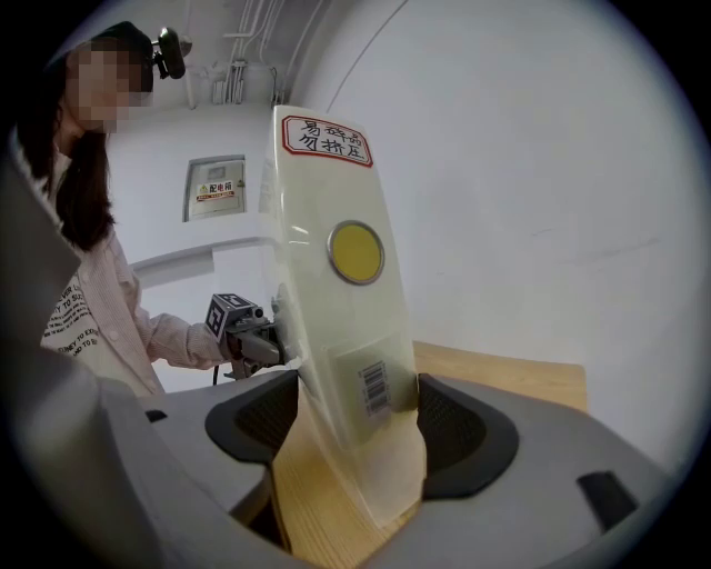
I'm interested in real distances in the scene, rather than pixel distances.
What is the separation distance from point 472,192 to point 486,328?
14.37 inches

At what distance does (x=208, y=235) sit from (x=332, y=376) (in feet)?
4.335

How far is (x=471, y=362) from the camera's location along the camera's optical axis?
39.0 centimetres

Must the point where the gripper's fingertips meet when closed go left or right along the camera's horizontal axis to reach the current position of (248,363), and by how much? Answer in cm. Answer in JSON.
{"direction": "left", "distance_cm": 17.8}

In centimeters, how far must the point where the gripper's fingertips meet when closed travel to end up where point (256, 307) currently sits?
27.1

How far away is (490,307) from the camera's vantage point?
0.374m

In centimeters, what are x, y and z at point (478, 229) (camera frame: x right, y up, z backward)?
(31.4, 14.7, -36.5)

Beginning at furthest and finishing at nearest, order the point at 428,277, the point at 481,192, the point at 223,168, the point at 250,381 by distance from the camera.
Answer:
the point at 223,168
the point at 428,277
the point at 481,192
the point at 250,381

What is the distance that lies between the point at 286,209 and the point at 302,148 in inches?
1.63

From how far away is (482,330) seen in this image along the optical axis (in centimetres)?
39.9

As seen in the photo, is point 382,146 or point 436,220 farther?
point 382,146

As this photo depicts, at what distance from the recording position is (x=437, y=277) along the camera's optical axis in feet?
1.648

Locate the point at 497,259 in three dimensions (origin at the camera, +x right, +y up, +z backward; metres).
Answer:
(0.348, 0.066, -0.341)

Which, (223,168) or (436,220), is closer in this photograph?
(436,220)

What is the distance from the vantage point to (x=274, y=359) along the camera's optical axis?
198 mm

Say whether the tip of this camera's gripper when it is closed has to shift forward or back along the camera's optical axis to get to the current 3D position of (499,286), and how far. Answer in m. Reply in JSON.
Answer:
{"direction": "forward", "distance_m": 0.241}

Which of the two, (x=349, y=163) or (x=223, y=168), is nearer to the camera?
(x=349, y=163)

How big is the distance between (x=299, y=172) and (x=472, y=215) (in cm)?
45.9

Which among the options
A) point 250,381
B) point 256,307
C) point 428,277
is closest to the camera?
point 250,381

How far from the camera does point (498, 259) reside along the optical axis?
1.112ft

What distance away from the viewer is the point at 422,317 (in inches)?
22.97

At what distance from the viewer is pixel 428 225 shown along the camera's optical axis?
49.0 cm

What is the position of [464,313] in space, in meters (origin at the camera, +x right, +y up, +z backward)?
(0.320, -0.081, -0.442)

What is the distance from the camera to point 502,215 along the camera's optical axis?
0.305m

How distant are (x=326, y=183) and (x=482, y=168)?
0.464 metres

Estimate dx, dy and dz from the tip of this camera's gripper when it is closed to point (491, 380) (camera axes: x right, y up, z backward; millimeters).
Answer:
(331, -172, -200)

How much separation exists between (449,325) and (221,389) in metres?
0.569
